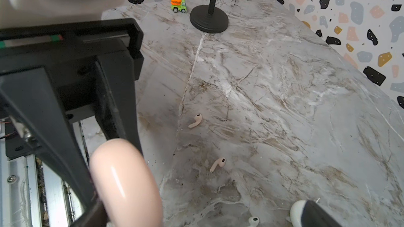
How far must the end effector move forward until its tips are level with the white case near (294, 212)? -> 14.7 cm.
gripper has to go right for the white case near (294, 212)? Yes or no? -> Yes.
